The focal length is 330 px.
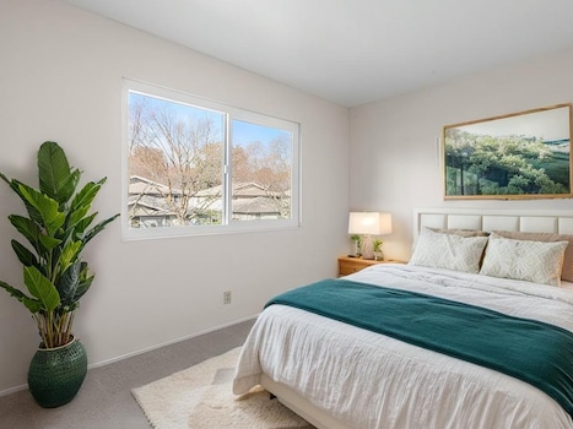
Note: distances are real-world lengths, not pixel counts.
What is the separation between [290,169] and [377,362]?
2.77 metres

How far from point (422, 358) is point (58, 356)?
2052mm

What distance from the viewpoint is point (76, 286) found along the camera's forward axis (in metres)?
2.18

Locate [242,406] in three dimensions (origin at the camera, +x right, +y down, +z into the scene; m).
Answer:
(-0.25, 1.15, 2.06)

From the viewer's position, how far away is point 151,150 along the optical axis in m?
2.92

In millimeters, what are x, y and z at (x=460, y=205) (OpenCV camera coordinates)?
(1878, -102, 3392)

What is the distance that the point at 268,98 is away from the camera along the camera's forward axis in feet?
11.8

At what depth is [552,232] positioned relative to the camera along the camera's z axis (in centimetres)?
269

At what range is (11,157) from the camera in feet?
7.47

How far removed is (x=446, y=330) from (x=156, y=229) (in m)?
2.36

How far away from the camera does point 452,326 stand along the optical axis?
1.53m

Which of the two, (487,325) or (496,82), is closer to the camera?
(487,325)

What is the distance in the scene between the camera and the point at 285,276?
12.6 feet

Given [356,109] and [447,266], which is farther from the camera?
[356,109]

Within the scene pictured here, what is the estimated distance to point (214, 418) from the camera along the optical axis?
77.3 inches

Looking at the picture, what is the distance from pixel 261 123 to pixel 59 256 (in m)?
2.22

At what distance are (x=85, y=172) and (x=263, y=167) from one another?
1.68 metres

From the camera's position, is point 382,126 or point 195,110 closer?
point 195,110

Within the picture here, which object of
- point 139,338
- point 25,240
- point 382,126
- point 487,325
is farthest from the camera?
point 382,126

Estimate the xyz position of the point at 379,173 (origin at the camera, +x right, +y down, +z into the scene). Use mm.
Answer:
(1218, -536, 4163)

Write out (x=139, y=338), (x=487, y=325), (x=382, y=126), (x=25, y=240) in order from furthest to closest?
(x=382, y=126) > (x=139, y=338) > (x=25, y=240) > (x=487, y=325)

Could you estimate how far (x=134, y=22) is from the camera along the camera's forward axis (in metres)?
2.63

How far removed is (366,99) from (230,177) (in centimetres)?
210
